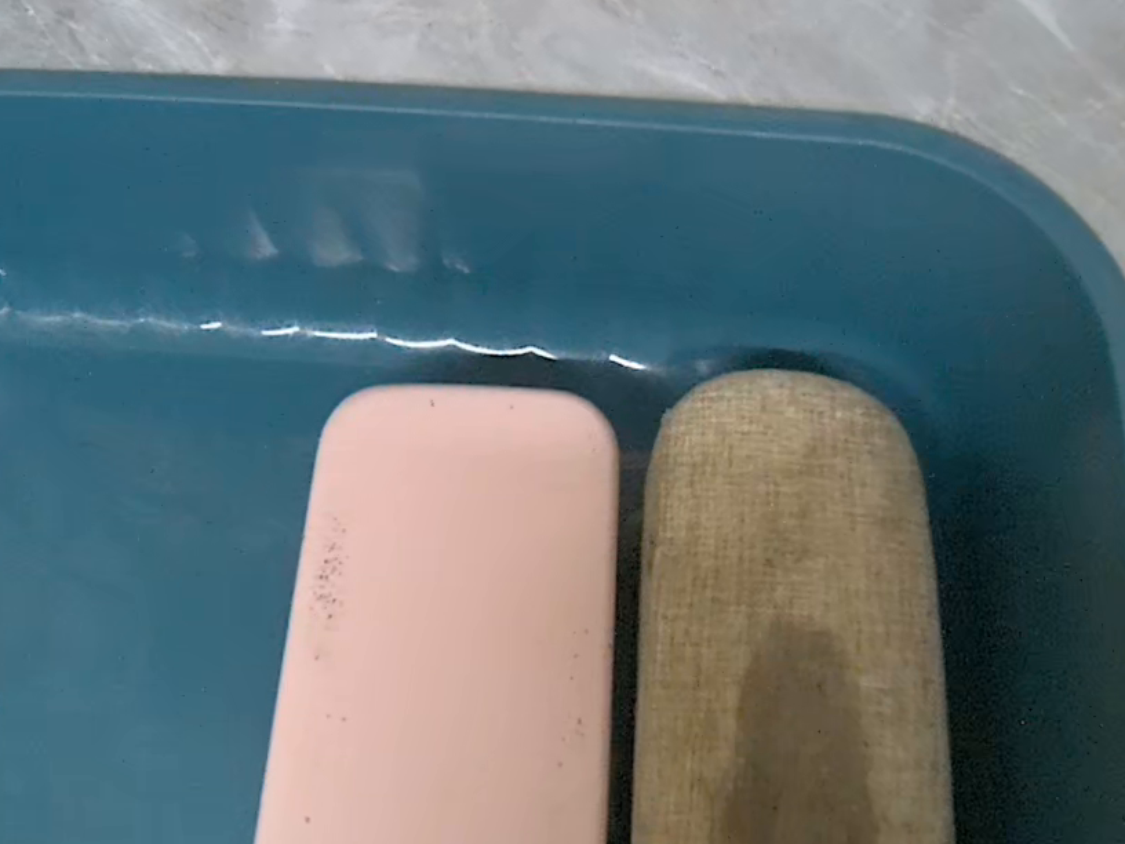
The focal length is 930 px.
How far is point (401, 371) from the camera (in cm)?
24.6
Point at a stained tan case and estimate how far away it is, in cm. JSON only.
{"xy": [783, 801], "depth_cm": 17.4}
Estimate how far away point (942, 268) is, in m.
0.196
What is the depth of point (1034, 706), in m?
0.180
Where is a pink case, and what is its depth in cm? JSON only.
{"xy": [428, 801], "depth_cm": 18.3}
